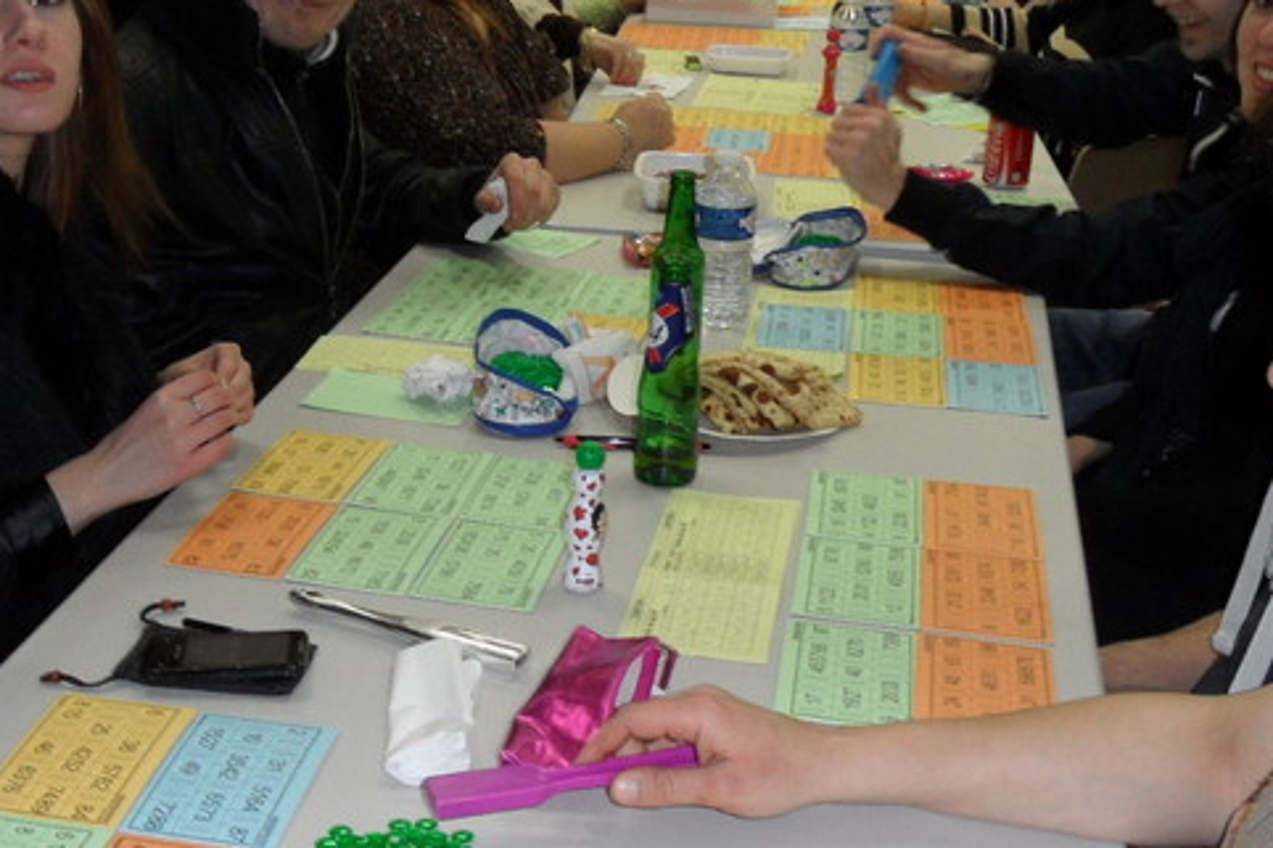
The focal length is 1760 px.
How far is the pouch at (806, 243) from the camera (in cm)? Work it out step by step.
Opposite edges: (762, 256), (861, 256)
Physical size ≈ 11.8 cm
Size in the image = 861 - 762 = 99 px
Distance from the camera = focal length * physical size / size in the image = 1760 * 11.8 / 99 = 209.8 cm
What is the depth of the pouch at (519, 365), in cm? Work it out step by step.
Opposite edges: (519, 308), (519, 438)
Physical size ≈ 12.4 cm
Size in the image = 438 - 308 = 130 px
Distance from the camera = focal length * physical size / size in the image = 1760 * 12.4 / 130 = 167.9 cm
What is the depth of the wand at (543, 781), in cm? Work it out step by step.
Opposite edges: (426, 802), (696, 754)
Physical size ≈ 16.6 cm
Size in the image = sqrt((696 - 426)^2 + (802 - 754)^2) = 274 px
Distance from the camera = focal length * physical size / size in the image = 1760 * 16.6 / 274 = 106.6 cm
